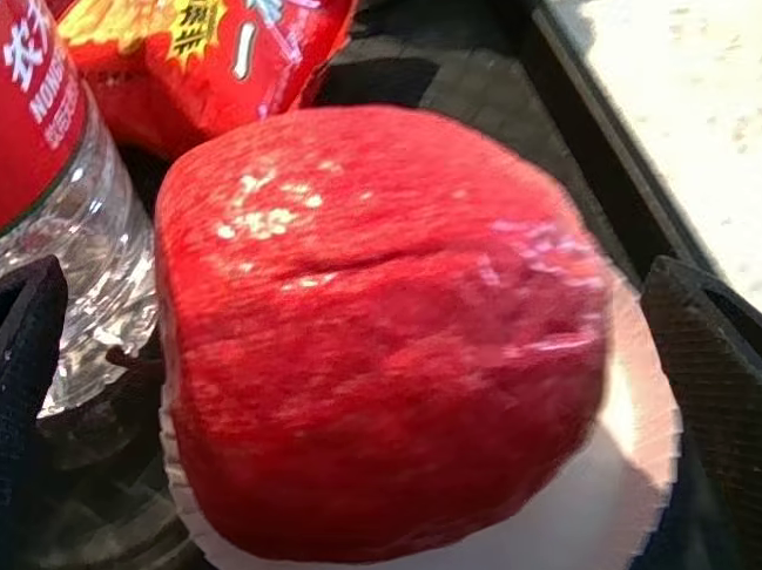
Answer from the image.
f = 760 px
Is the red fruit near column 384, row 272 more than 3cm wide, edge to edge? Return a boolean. true
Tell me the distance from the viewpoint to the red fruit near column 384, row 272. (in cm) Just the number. 10.5
